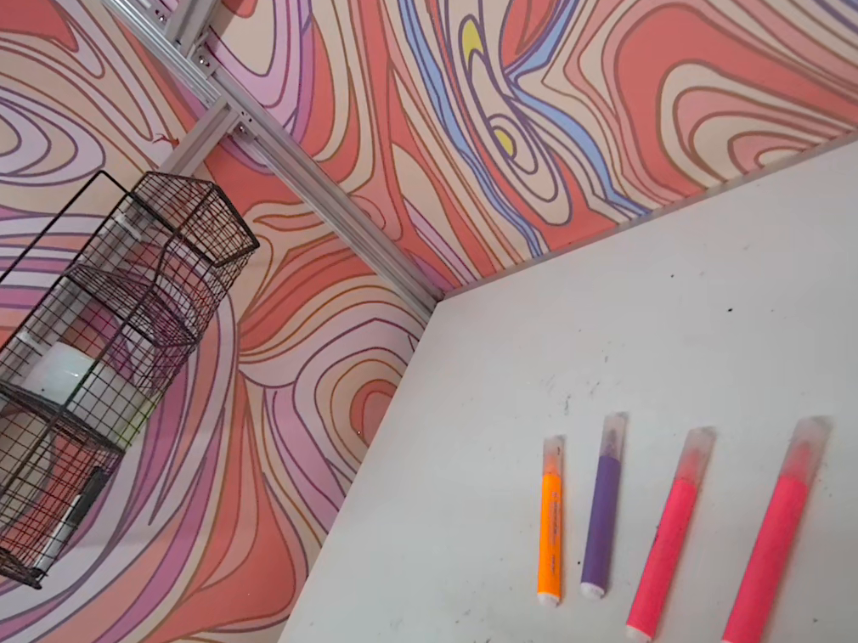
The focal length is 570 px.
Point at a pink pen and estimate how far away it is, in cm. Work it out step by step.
Location: (696, 450)
Opposite edges: (637, 640), (704, 428)
Apparent span = √((704 − 637)² + (640 − 428)²) = 222 px
Physical span ≈ 13.4 cm
Depth = focal length × physical span ÷ apparent span = 570 × 13.4 ÷ 222 = 34.4 cm
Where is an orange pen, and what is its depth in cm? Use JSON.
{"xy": [549, 588], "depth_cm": 39.5}
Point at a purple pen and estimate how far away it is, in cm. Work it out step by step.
Location: (605, 496)
Opposite edges: (593, 598), (613, 413)
Apparent span = √((613 − 593)² + (598 − 413)²) = 186 px
Physical span ≈ 13.3 cm
Depth = focal length × physical span ÷ apparent span = 570 × 13.3 ÷ 186 = 40.8 cm
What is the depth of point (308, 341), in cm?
77.7
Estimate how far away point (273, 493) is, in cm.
72.4
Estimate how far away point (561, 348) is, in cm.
55.8
